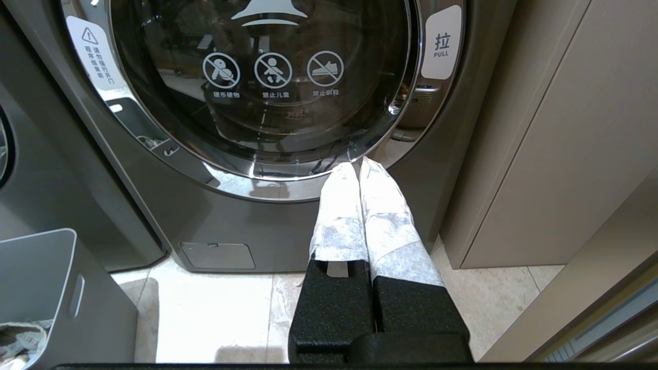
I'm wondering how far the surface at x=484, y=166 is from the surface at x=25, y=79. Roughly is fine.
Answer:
About 802 mm
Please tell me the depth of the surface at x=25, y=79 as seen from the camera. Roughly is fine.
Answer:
About 523 mm
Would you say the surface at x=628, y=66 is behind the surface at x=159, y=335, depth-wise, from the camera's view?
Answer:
No
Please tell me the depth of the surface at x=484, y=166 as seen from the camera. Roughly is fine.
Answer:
About 661 mm
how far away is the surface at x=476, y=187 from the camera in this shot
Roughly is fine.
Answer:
About 702 mm
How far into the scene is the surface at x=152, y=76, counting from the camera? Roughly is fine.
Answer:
About 489 mm
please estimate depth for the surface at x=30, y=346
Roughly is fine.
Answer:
About 712 mm
